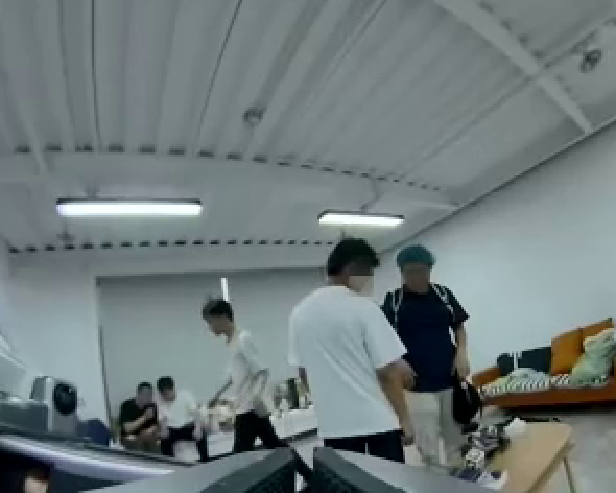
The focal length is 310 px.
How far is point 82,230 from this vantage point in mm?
3042

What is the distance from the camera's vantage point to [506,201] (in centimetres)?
355.4

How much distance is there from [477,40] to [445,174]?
178.8 cm

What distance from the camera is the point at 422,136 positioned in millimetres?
2765

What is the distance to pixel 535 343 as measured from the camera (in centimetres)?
306.7

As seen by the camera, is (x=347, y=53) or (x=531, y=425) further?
(x=347, y=53)

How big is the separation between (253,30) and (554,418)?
377.8 centimetres

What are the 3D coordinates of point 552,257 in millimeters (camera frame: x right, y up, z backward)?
(2692, -44, -3026)

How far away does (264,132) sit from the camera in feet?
7.782

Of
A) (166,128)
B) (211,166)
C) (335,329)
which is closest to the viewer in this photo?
(335,329)

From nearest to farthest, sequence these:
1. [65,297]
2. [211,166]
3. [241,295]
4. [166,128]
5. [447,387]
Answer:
[447,387] → [166,128] → [211,166] → [65,297] → [241,295]

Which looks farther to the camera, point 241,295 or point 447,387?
point 241,295

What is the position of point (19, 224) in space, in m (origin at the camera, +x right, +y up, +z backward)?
(-2.923, 0.332, -2.562)

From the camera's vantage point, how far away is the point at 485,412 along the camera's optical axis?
2961 millimetres

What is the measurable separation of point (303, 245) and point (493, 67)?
11.105ft

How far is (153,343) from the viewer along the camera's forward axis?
3556mm

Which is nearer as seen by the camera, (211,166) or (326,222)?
(211,166)

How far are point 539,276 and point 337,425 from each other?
10.616ft

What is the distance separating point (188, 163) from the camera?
239.6 centimetres

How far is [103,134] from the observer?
196.9 centimetres

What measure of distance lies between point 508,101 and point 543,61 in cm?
44.7

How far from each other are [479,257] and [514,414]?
6.366ft

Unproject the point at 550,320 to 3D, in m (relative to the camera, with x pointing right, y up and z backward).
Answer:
(2.704, -0.734, -2.969)
